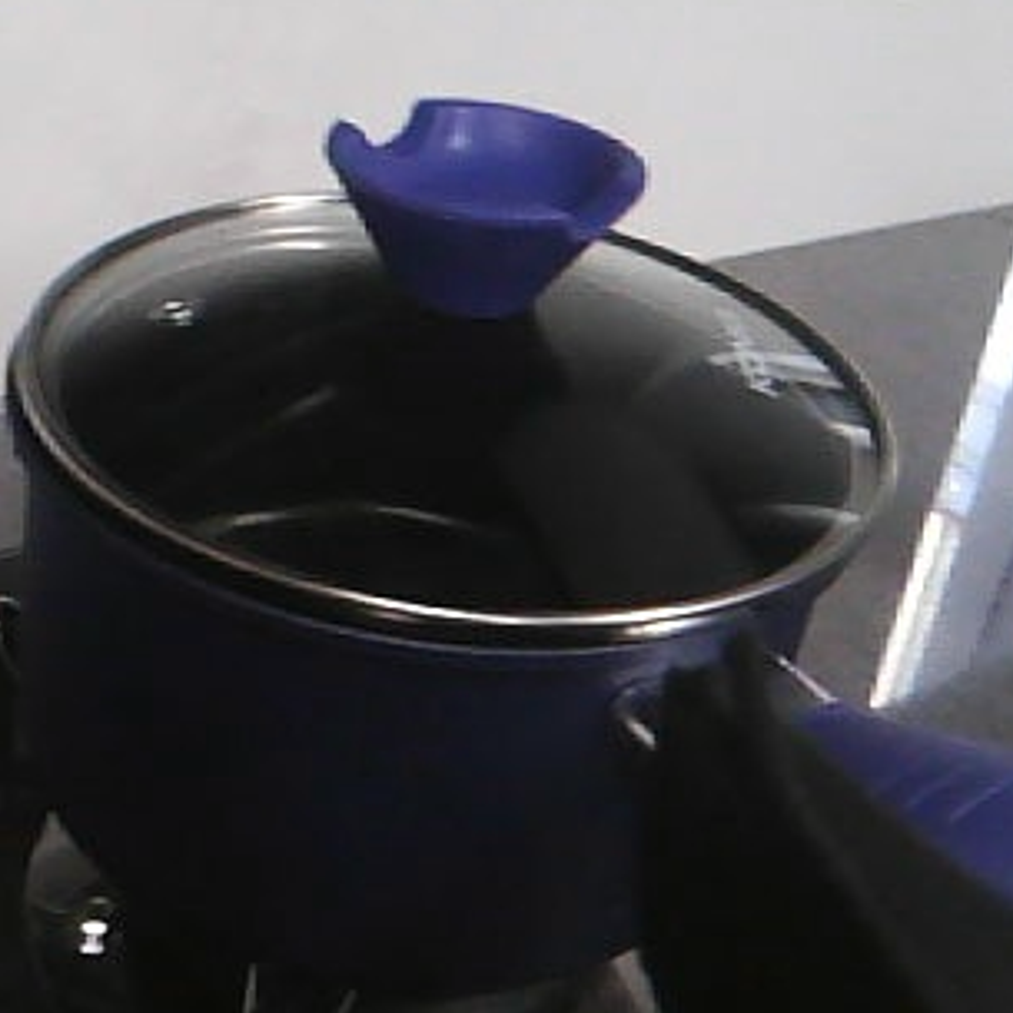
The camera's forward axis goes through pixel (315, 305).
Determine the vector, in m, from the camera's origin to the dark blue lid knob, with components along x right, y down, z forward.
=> 0.039, -0.025, 0.317
